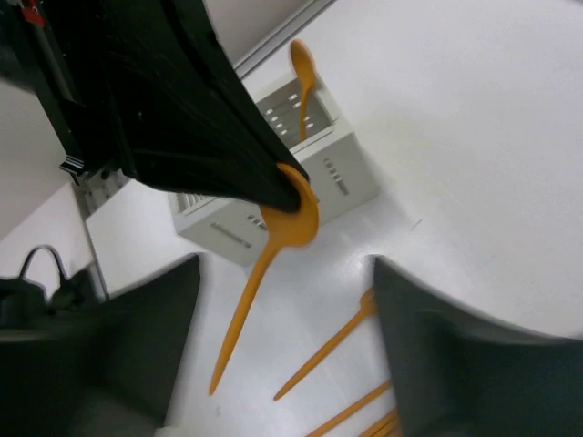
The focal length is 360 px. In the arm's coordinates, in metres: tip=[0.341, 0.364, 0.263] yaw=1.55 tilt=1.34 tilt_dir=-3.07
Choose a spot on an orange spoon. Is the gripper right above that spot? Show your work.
Orange spoon: pixel (294, 229)
Where the gripper would land: (384, 335)
Gap right in the image ≈ -0.005 m
Gap up in the image ≈ 0.024 m
Image right, in the arm's axes = (cos(yaw), sin(yaw)) = (cos(1.55), sin(1.55)) = (0.021, 1.000)
Image up, in the arm's axes = (-sin(yaw), cos(yaw)) = (-1.000, 0.021)
Move = gap right * image right + gap up * image up = -0.005 * (0.021, 1.000) + 0.024 * (-1.000, 0.021) = (-0.024, -0.004) m
Goal = tip + move = (0.341, 0.364) + (-0.024, -0.004) = (0.317, 0.360) m
Distance to move = sqrt((-0.024)^2 + (-0.004)^2) = 0.024 m
Lined up (within 0.02 m)? 0.024 >= 0.02, so no
